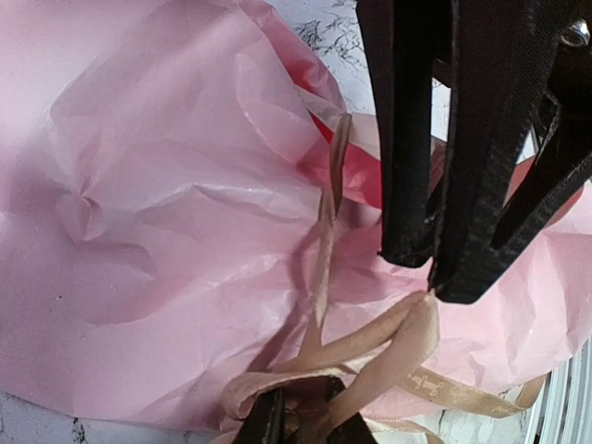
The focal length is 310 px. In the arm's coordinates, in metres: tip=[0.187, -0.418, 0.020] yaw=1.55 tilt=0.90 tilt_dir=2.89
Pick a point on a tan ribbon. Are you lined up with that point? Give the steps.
Tan ribbon: pixel (389, 335)
Where the gripper would land if lowered vertically: (304, 390)
Error right in the image ~ 0.014 m
Error up in the image ~ 0.015 m
Image right, in the arm's axes = (cos(yaw), sin(yaw)) = (cos(1.55), sin(1.55)) = (0.021, 1.000)
Image up, in the arm's axes = (-sin(yaw), cos(yaw)) = (-1.000, 0.021)
Move = error right * image right + error up * image up = 0.014 * (0.021, 1.000) + 0.015 * (-1.000, 0.021) = (-0.015, 0.014) m
Target = tip + move = (0.187, -0.418) + (-0.015, 0.014) = (0.172, -0.404) m
Length of the move = sqrt((-0.015)**2 + 0.014**2) = 0.021 m
Lined up (within 0.02 m)? 0.021 >= 0.02, so no
